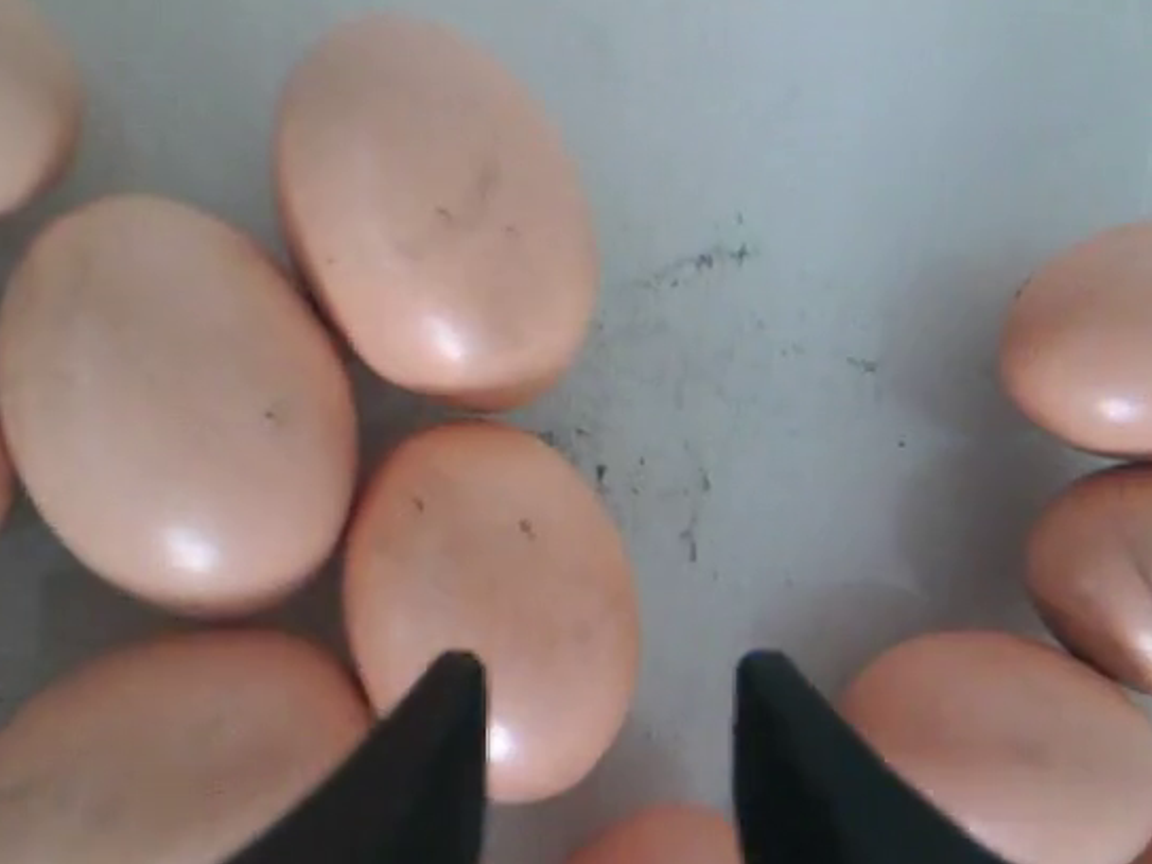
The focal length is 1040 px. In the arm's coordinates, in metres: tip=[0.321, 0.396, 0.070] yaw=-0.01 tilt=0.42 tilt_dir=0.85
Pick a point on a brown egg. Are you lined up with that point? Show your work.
Brown egg: at (433, 209)
Spot straight below the gripper: (570, 671)
Gap right in the picture ≈ -0.019 m
Gap up in the picture ≈ 0.062 m
Picture right, in the arm's axes = (cos(yaw), sin(yaw)) = (cos(-0.01), sin(-0.01)) = (1.000, -0.010)
Picture up, in the arm's axes = (-sin(yaw), cos(yaw)) = (0.010, 1.000)
Move = gap right × picture right + gap up × picture up = -0.019 × (1.000, -0.010) + 0.062 × (0.010, 1.000) = (-0.018, 0.062) m
Target = tip + move = (0.321, 0.396) + (-0.018, 0.062) = (0.303, 0.458) m
Length of the move = √((-0.018)² + 0.062²) = 0.065 m
Lined up (within 0.02 m)? 0.065 ≥ 0.02, so no
